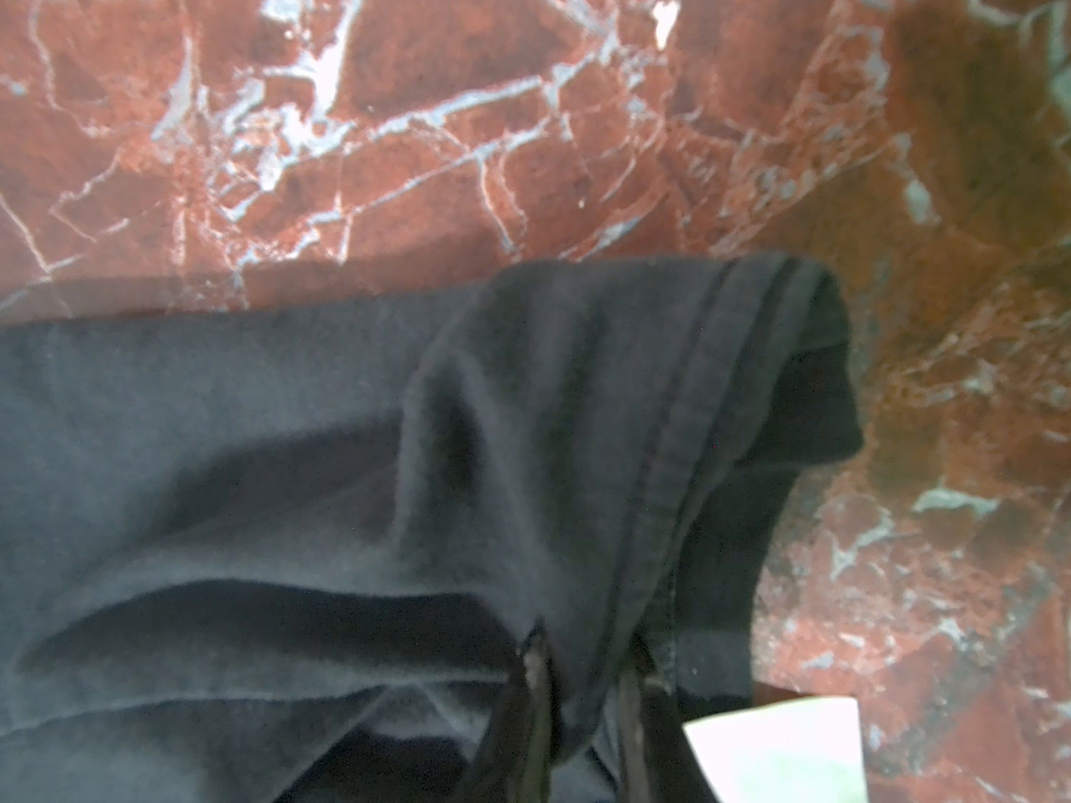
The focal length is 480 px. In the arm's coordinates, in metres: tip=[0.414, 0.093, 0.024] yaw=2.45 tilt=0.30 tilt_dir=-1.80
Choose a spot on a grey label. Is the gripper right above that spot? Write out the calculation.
Grey label: pixel (779, 740)
Going straight down, the gripper lands at: (574, 651)
Offset right in the picture ≈ 0.045 m
Offset up in the picture ≈ -0.028 m
Picture right, in the arm's axes = (cos(yaw), sin(yaw)) = (cos(2.45), sin(2.45)) = (-0.770, 0.638)
Picture up, in the arm's axes = (-sin(yaw), cos(yaw)) = (-0.638, -0.770)
Move = offset right * picture right + offset up * picture up = 0.045 * (-0.770, 0.638) + (-0.028) * (-0.638, -0.770) = (-0.017, 0.050) m
Target = tip + move = (0.414, 0.093) + (-0.017, 0.050) = (0.397, 0.143) m
Distance to move = sqrt((-0.017)^2 + 0.050^2) = 0.053 m
Lined up (within 0.02 m)? 0.053 >= 0.02, so no
